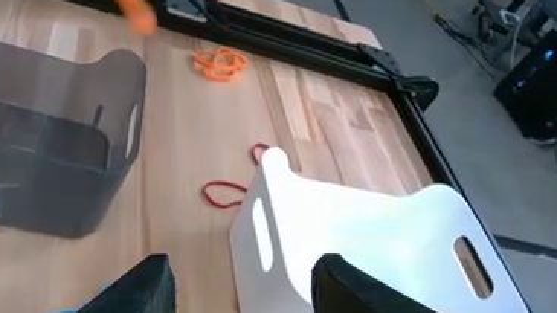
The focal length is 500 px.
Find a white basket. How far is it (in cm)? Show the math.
Position in the image: (305, 219)
Opposite edges: (234, 261), (484, 232)
Size in pixels = √((484 - 234)² + (261 - 232)²) = 252 px
True size ≈ 20.7 cm
Distance = focal length · true size / size in pixels = 500 · 20.7 / 252 = 41.1 cm
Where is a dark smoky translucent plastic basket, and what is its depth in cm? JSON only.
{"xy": [20, 127], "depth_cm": 40.6}
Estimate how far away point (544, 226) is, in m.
2.407
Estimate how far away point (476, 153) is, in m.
2.669
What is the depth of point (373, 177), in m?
0.544
